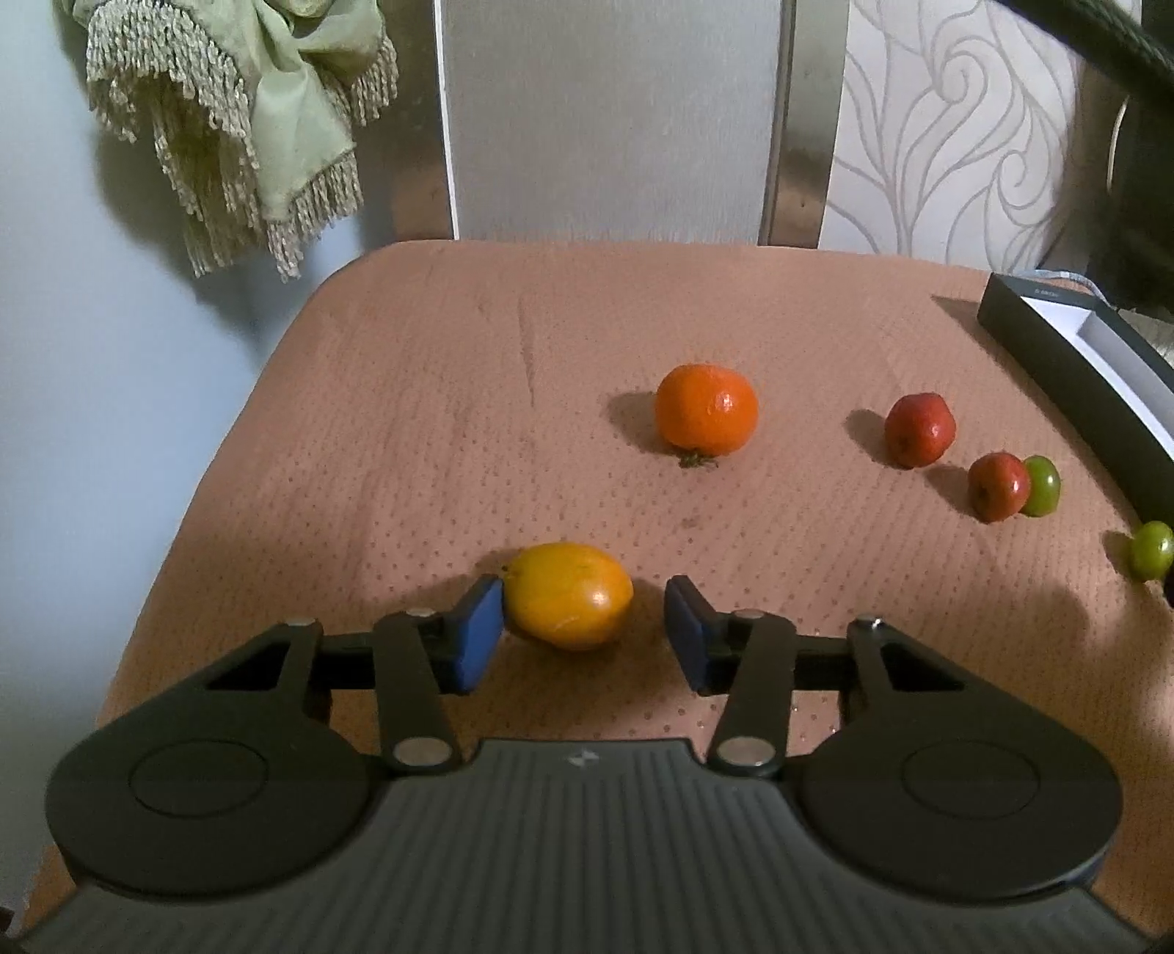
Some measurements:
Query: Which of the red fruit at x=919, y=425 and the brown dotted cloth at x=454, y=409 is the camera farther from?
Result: brown dotted cloth
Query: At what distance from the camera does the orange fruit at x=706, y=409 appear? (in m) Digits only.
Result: 0.205
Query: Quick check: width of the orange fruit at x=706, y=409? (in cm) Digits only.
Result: 4.2
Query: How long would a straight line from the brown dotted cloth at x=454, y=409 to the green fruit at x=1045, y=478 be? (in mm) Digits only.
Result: 282
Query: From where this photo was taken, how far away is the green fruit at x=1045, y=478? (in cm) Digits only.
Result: 18.6
